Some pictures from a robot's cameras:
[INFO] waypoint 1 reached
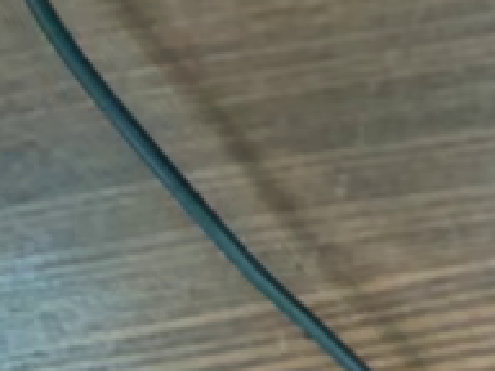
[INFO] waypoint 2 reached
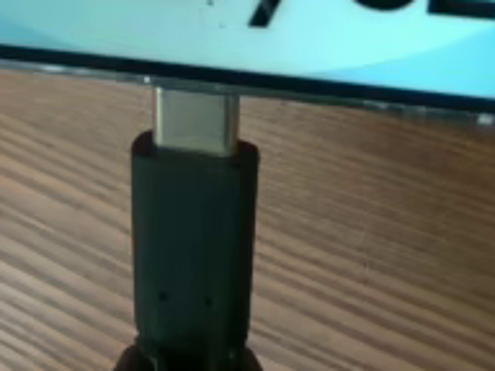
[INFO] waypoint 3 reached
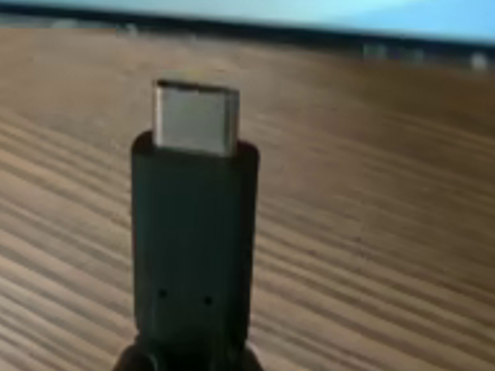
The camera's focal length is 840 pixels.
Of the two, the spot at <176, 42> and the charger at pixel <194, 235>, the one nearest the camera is the charger at pixel <194, 235>.
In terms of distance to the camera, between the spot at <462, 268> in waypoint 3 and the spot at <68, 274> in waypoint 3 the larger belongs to the spot at <68, 274> in waypoint 3.
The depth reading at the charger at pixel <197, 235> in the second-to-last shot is 8.5 cm.
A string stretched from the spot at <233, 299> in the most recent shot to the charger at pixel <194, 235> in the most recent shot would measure 0.8 cm.
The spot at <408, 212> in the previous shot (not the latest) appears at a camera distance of 25.9 cm.
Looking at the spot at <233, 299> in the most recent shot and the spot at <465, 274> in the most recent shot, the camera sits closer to the spot at <233, 299> in the most recent shot.
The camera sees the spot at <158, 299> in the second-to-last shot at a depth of 8.8 cm.
